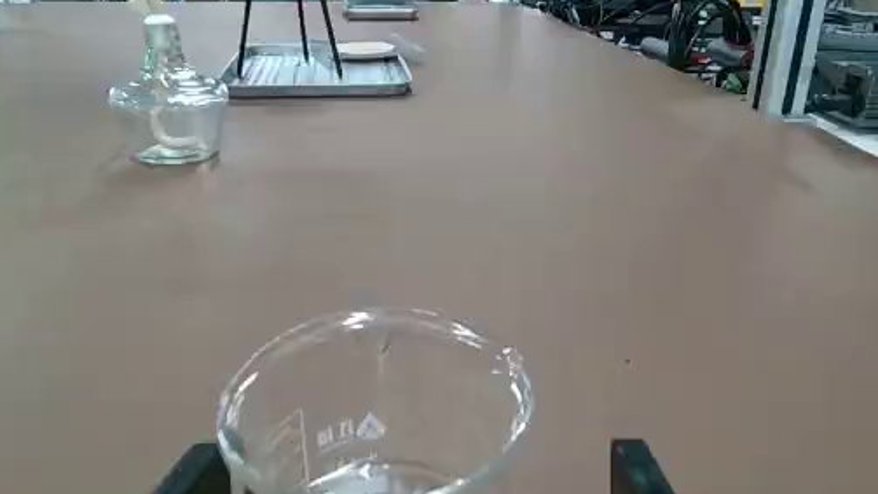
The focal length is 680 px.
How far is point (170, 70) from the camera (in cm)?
46.7
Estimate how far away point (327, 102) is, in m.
0.653
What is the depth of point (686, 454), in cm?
21.8
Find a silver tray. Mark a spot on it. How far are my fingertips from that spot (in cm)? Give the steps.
Where the fingertips would meet: pixel (426, 445), depth ≈ 15.6 cm
Silver tray: pixel (276, 70), depth ≈ 75.3 cm
Ahead = object depth - fingertip depth = 75.3 - 15.6 = 59.7 cm
Right of the fingertips ≈ -19.9 cm
Down from the fingertips ≈ -20.9 cm
Straight-line distance = √(ahead² + right² + down²) = √(59.7² + (-19.9)² + (-20.9)²) = 66.3 cm
